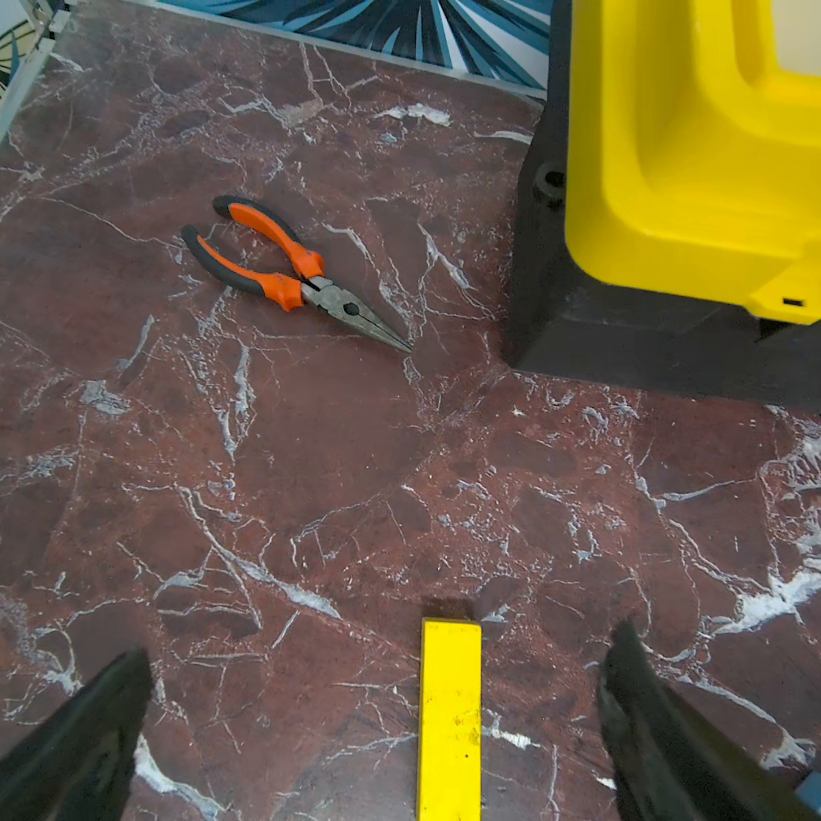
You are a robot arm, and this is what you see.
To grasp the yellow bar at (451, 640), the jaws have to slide right.
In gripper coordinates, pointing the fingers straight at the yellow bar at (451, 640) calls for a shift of 4cm to the right and 12cm down.
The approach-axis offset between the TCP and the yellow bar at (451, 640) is 10cm.
